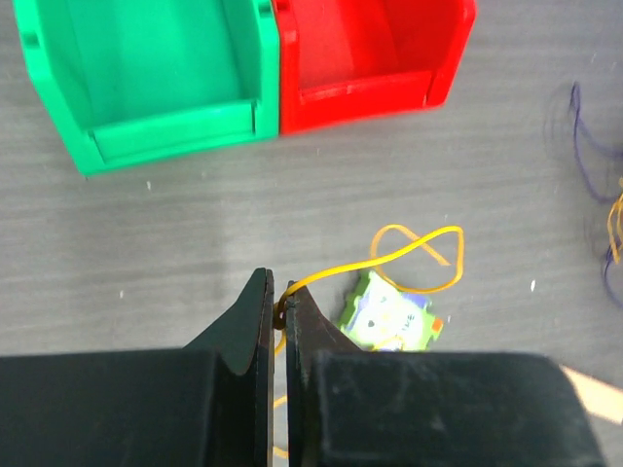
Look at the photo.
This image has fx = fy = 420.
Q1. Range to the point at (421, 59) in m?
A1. 0.293 metres

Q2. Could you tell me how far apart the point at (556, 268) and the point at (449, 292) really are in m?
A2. 0.102 metres

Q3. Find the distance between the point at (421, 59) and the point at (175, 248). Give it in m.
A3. 0.211 metres

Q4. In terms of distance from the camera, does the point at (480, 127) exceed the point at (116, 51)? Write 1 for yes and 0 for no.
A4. 1

